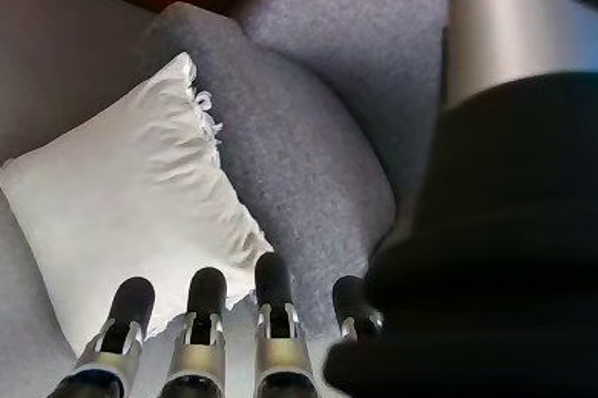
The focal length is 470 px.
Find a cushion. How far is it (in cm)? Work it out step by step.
Position in the image: (128, 196)
Endpoints: (95, 119), (178, 313)
Apparent size = √((178 − 95)² + (313 − 119)²) = 211 px
Real size ≈ 33.8 cm
Depth = focal length × real size ÷ apparent size = 470 × 33.8 ÷ 211 = 75.3 cm
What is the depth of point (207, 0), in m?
1.729
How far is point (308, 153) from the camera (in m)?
0.888
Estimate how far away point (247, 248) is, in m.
0.697
